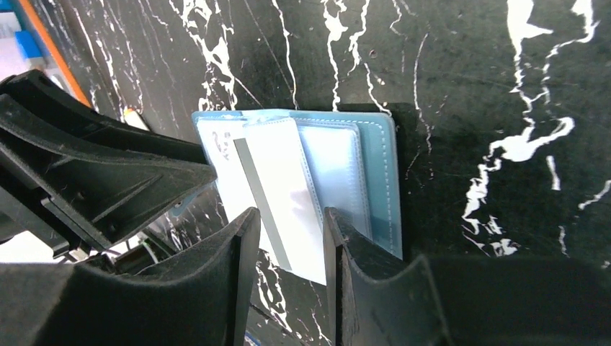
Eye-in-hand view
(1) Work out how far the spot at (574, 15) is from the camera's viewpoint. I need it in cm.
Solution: It's roughly 7.8 centimetres from the lens.
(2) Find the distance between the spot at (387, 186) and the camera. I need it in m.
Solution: It's 0.134 metres away.
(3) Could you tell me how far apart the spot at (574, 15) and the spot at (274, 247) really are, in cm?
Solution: Estimated: 16.9 centimetres.
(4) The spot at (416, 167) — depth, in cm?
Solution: Roughly 12.7 centimetres.
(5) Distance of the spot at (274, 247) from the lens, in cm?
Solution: Estimated at 19.5 centimetres.
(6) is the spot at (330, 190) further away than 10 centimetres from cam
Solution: yes
